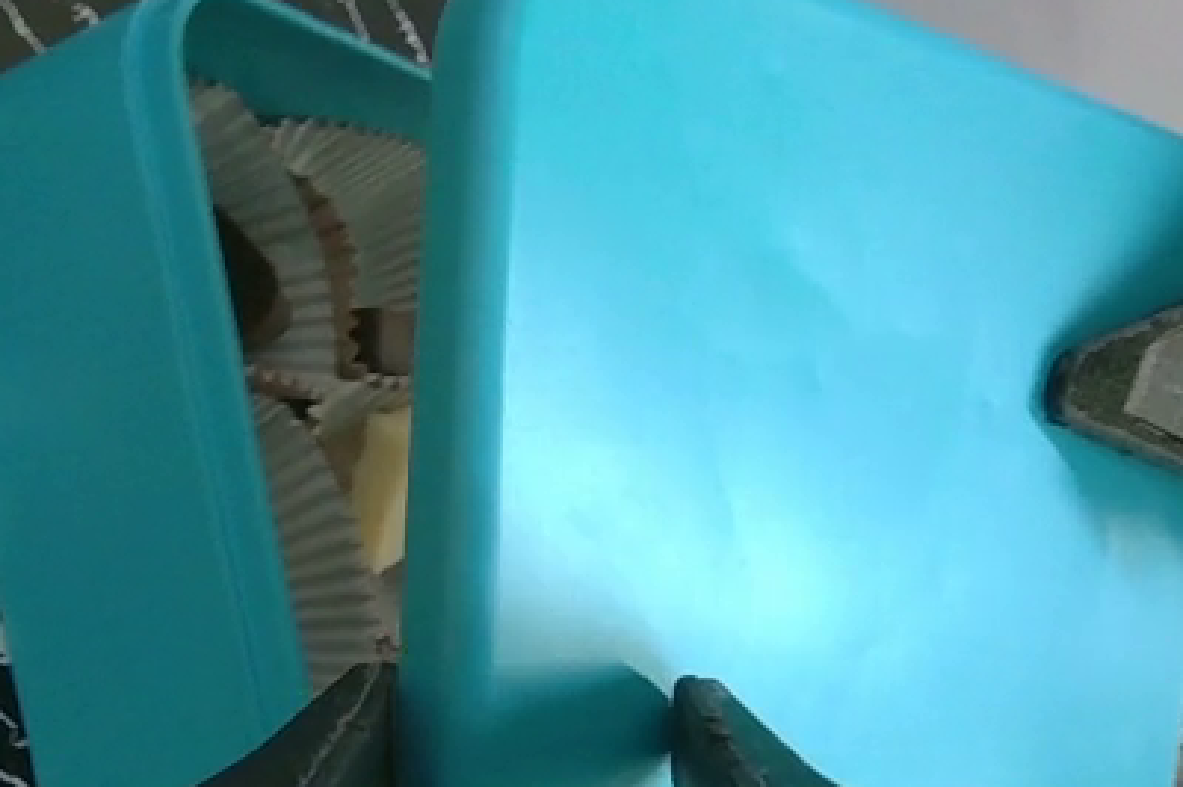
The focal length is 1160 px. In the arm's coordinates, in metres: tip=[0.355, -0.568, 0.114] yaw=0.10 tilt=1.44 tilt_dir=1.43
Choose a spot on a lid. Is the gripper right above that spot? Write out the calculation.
Lid: pixel (788, 424)
Going straight down, the gripper lands at: (539, 702)
Gap right in the image ≈ 0.014 m
Gap up in the image ≈ 0.039 m
Image right, in the arm's axes = (cos(yaw), sin(yaw)) = (cos(0.10), sin(0.10)) = (0.995, 0.100)
Image up, in the arm's axes = (-sin(yaw), cos(yaw)) = (-0.100, 0.995)
Move = gap right × image right + gap up × image up = 0.014 × (0.995, 0.100) + 0.039 × (-0.100, 0.995) = (0.010, 0.040) m
Goal = tip + move = (0.355, -0.568) + (0.010, 0.040) = (0.365, -0.528) m
Distance to move = √(0.010² + 0.040²) = 0.041 m
Lined up (within 0.02 m)? 0.041 ≥ 0.02, so no
